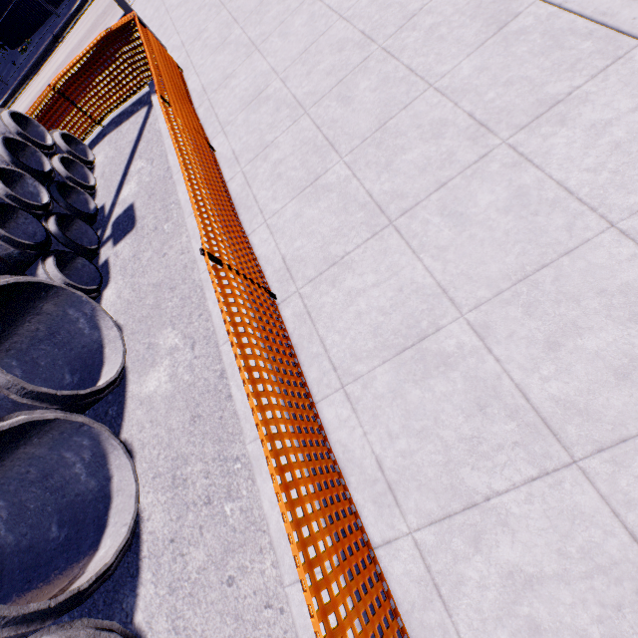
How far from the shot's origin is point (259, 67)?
557 centimetres

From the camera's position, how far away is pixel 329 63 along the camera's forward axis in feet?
15.3

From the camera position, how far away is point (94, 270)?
6215mm

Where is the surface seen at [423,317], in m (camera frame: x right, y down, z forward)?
(0.94, -0.01, 2.89)

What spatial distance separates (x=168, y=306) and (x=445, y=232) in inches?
160

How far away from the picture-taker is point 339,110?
4.27 metres

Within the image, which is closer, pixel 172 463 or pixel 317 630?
pixel 317 630

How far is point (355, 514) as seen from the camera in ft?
8.54

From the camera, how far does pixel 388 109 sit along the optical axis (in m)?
3.86

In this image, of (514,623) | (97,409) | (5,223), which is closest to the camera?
(514,623)

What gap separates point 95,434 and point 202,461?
158 cm

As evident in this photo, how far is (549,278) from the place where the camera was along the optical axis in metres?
2.51

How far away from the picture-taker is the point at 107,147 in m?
8.23

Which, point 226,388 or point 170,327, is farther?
point 170,327

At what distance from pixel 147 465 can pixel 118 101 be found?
9894 mm

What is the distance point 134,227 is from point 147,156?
191 centimetres

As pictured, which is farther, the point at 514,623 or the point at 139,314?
the point at 139,314

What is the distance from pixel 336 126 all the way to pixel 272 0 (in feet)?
13.7

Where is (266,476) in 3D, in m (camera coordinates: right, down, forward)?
(-0.52, 1.55, 3.14)

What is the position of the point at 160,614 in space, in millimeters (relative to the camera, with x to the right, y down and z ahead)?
(-1679, 3142, 3391)

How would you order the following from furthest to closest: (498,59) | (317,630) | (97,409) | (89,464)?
(97,409), (89,464), (498,59), (317,630)

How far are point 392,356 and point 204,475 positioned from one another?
8.44 feet

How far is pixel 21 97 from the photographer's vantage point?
16.2 m
